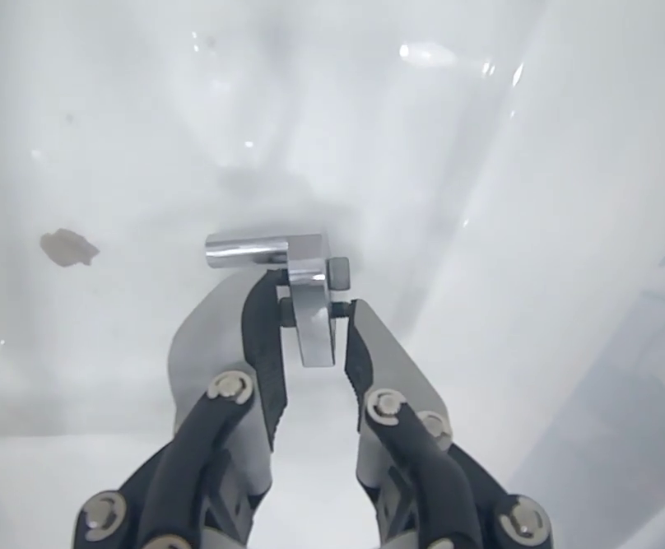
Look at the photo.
what depth is the surface at (x=66, y=72) at
No need to be exact.
=> 9 centimetres
Camera-wise, the surface at (x=570, y=392) or the surface at (x=47, y=532), which is closer?
=> the surface at (x=47, y=532)
Of the surface at (x=453, y=379) and the surface at (x=527, y=238), which sits deeper in the scene?
=> the surface at (x=453, y=379)
